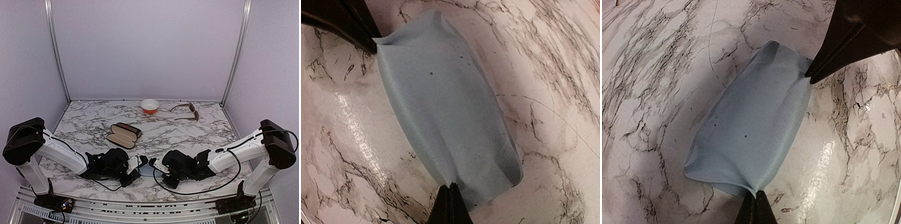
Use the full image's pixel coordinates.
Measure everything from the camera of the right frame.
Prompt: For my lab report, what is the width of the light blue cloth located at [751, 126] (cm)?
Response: 6.4 cm

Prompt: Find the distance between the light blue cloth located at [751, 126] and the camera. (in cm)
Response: 11.2 cm

